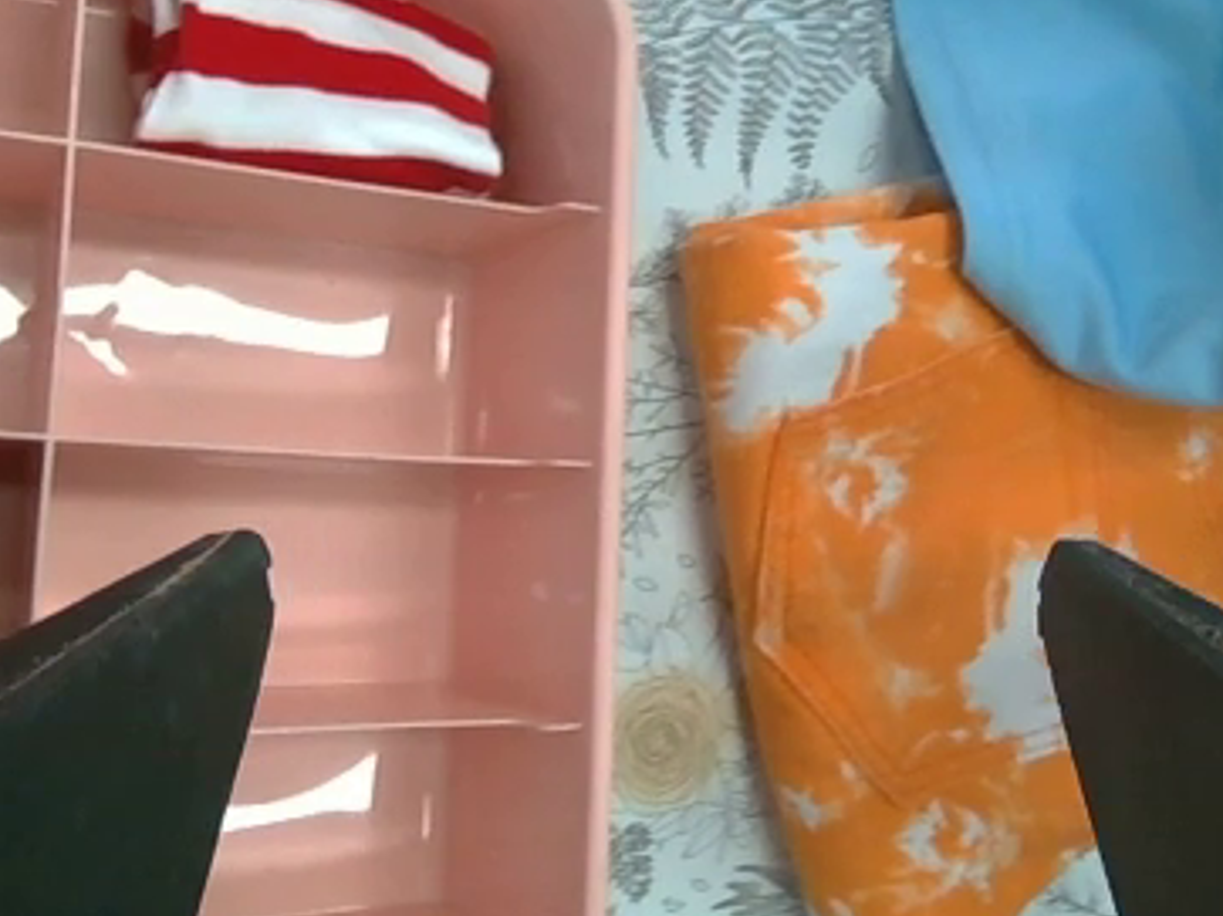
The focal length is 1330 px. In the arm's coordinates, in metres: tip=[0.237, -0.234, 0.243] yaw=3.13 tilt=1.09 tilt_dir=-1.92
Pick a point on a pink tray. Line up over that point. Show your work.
Pink tray: at (572, 265)
Going straight down, the gripper lands at: (203, 564)
Gap right in the image ≈ 0.067 m
Gap up in the image ≈ 0.072 m
Image right, in the arm's axes = (cos(yaw), sin(yaw)) = (cos(3.13), sin(3.13)) = (-1.000, 0.012)
Image up, in the arm's axes = (-sin(yaw), cos(yaw)) = (-0.012, -1.000)
Move = gap right · image right + gap up · image up = 0.067 · (-1.000, 0.012) + 0.072 · (-0.012, -1.000) = (-0.068, -0.071) m
Target = tip + move = (0.237, -0.234) + (-0.068, -0.071) = (0.169, -0.305) m
Length of the move = √((-0.068)² + (-0.071)²) = 0.098 m
Lined up already (within 0.02 m)? 0.098 ≥ 0.02, so no
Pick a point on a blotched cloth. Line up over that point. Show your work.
Blotched cloth: at (893, 603)
Going straight down, the gripper lands at: (203, 564)
Gap right in the image ≈ 0.201 m
Gap up in the image ≈ -0.012 m
Image right, in the arm's axes = (cos(yaw), sin(yaw)) = (cos(3.13), sin(3.13)) = (-1.000, 0.012)
Image up, in the arm's axes = (-sin(yaw), cos(yaw)) = (-0.012, -1.000)
Move = gap right · image right + gap up · image up = 0.201 · (-1.000, 0.012) + (-0.012) · (-0.012, -1.000) = (-0.201, 0.014) m
Target = tip + move = (0.237, -0.234) + (-0.201, 0.014) = (0.036, -0.220) m
Length of the move = √((-0.201)² + 0.014²) = 0.201 m
Lined up already (within 0.02 m)? 0.201 ≥ 0.02, so no
